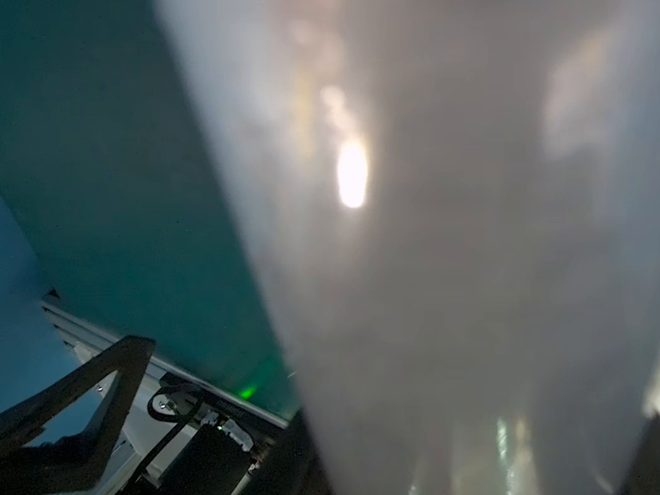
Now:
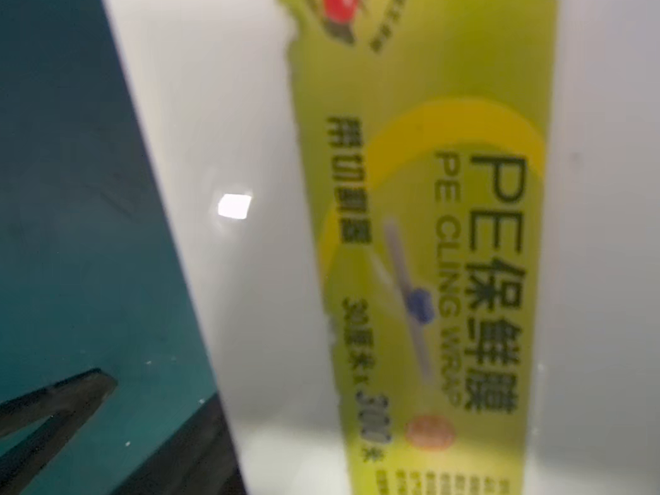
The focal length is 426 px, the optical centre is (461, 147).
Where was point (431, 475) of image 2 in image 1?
moved
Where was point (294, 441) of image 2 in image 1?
moved
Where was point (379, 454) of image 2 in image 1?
moved
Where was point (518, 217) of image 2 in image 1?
out of view
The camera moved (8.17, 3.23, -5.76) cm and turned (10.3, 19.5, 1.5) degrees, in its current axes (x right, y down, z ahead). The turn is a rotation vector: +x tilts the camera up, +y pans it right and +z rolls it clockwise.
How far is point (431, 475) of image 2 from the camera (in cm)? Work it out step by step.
Match in image 1: it moved, so can't triangulate
Estimated depth ≈ 7.1 cm
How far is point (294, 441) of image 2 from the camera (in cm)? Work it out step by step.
Match in image 1: it moved, so can't triangulate
Estimated depth ≈ 7.0 cm
